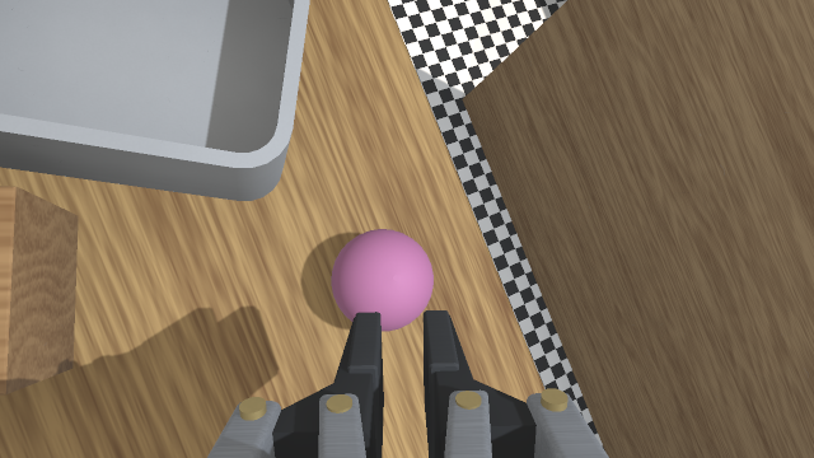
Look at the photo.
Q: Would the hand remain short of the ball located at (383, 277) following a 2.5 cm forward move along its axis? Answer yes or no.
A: yes
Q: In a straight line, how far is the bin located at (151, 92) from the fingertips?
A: 15.1 cm
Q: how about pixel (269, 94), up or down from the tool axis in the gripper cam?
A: up
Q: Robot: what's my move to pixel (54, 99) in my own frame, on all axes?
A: left: 12.9 cm, then up: 5.6 cm, then forward: 8.9 cm
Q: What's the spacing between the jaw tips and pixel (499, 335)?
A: 11.6 cm
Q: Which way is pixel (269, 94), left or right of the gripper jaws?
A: left
